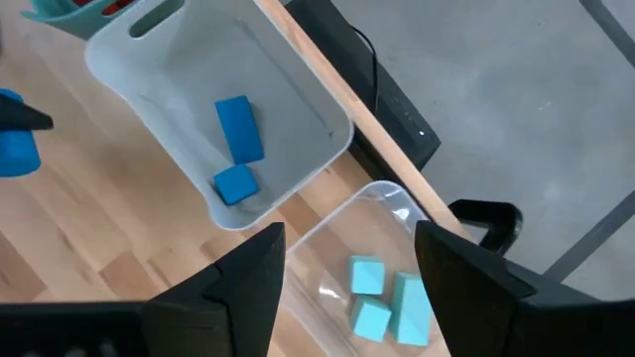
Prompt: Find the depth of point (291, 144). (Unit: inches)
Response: Somewhere near 13.2 inches.

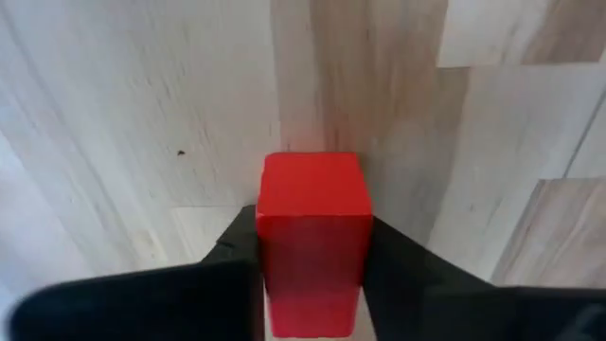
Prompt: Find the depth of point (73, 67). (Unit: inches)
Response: Somewhere near 3.3 inches.

